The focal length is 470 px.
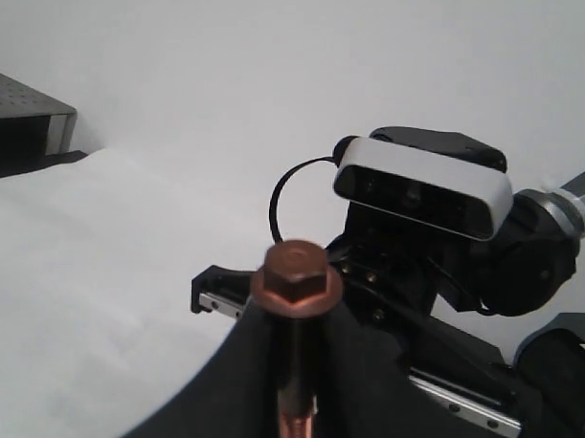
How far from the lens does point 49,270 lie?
49.7cm

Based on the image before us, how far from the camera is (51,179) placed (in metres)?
0.68

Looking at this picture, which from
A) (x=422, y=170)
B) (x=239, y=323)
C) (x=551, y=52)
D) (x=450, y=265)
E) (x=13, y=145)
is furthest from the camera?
(x=13, y=145)

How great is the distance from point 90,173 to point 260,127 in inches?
11.06

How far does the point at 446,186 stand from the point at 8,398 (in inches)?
13.49

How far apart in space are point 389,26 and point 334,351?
0.69 meters

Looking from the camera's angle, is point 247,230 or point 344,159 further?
point 247,230

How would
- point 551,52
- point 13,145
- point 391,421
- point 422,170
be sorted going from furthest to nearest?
1. point 13,145
2. point 551,52
3. point 422,170
4. point 391,421

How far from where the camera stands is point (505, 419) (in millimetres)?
189

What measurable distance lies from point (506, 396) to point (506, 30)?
61.6cm

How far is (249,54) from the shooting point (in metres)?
0.74

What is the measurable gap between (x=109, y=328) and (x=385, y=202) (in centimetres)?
34.1

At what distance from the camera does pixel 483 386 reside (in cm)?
19.7

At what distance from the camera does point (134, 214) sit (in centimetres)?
68.2

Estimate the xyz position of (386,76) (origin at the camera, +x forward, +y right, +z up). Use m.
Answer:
(0.711, 0.142, 0.217)

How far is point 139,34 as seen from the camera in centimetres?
77.2

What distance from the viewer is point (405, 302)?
0.22m

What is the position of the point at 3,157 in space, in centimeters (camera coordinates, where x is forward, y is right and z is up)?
(71.5, -43.7, 9.4)

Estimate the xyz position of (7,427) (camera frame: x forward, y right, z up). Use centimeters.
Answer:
(32.9, -19.4, -14.2)

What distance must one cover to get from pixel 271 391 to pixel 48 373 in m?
0.36

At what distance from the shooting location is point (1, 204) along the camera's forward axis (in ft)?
1.88

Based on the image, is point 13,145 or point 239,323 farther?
point 13,145
